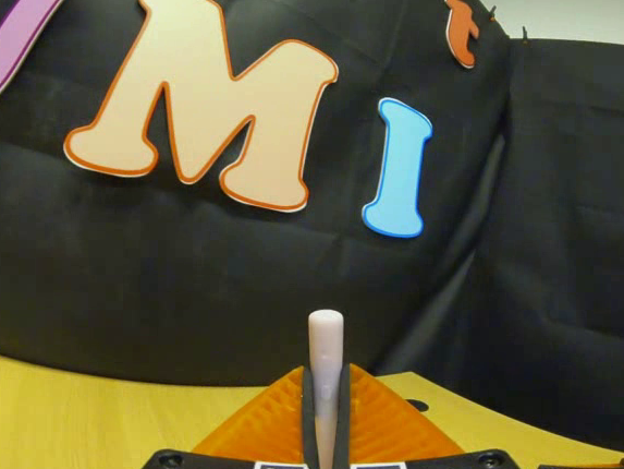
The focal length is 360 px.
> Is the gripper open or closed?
The gripper is closed around the object between its fingers.
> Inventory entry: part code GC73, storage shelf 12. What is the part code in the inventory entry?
GC73
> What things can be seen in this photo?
Cutout letters, black sheet, yellow surface, gripper, pale rod
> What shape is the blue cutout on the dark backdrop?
It is shaped like a capital letter I.
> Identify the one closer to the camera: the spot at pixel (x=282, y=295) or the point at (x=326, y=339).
The point at (x=326, y=339).
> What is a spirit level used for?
A spirit level is used to check whether a surface is perfectly horizontal or vertical.
